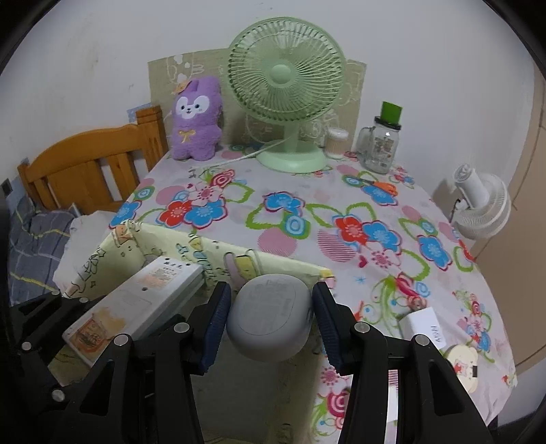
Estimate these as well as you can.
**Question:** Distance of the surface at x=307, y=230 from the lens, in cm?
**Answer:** 30.7

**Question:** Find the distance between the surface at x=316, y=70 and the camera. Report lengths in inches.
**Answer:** 10.1

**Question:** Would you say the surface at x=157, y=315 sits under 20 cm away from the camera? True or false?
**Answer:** True

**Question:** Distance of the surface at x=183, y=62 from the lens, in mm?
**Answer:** 378

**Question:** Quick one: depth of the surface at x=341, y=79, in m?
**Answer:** 0.273

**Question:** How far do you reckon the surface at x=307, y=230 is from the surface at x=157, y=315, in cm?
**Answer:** 24.1

